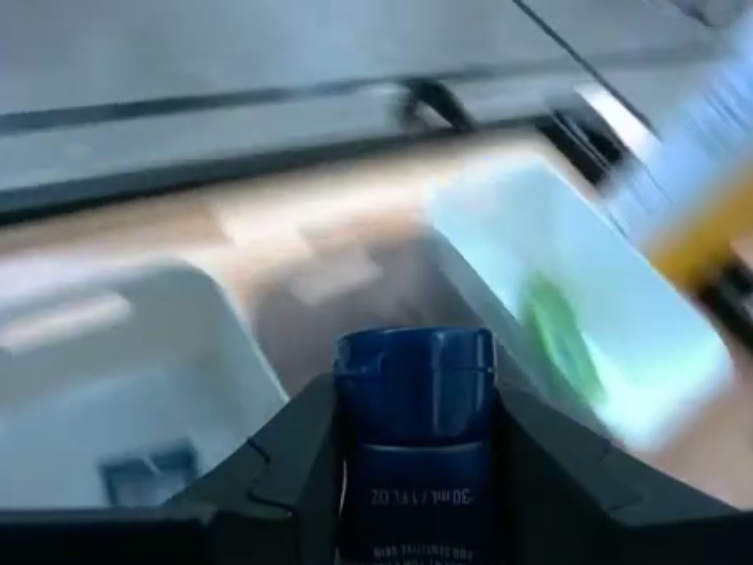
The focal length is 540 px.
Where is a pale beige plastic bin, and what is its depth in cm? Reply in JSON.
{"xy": [77, 374], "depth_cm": 28.9}
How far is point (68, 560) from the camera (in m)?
0.035
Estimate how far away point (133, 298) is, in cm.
27.0
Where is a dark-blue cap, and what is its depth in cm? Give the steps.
Pixel: (416, 434)
Opposite edges: (336, 387), (492, 387)
Size in the image = 492 - 336 = 156 px
Real size ≈ 2.5 cm
Depth = focal length · real size / size in the image = 540 · 2.5 / 156 = 8.7 cm
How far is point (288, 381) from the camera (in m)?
0.334
